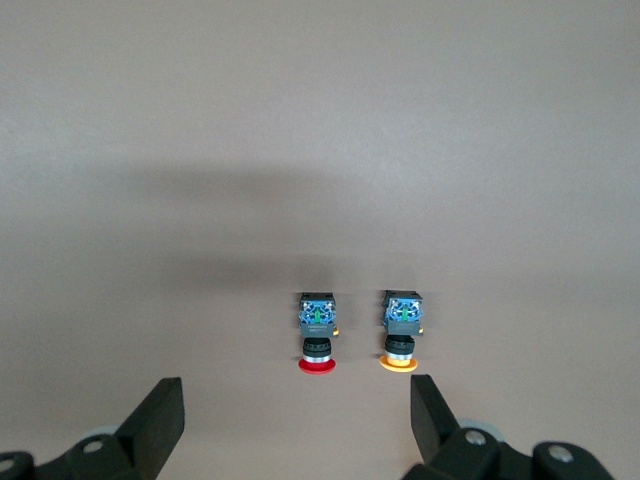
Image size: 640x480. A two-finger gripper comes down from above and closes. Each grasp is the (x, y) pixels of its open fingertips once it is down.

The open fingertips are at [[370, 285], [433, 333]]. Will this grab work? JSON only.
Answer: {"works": true}

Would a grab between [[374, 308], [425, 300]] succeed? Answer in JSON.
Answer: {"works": true}

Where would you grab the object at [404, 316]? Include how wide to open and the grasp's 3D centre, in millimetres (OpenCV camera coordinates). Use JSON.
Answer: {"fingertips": [[372, 309], [427, 310]], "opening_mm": 57, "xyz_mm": [80, 71, 400]}

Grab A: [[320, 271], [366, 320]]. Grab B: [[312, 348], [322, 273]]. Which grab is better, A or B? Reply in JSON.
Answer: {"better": "B", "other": "slips"}

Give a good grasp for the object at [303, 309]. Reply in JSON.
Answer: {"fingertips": [[289, 315], [344, 312]]}

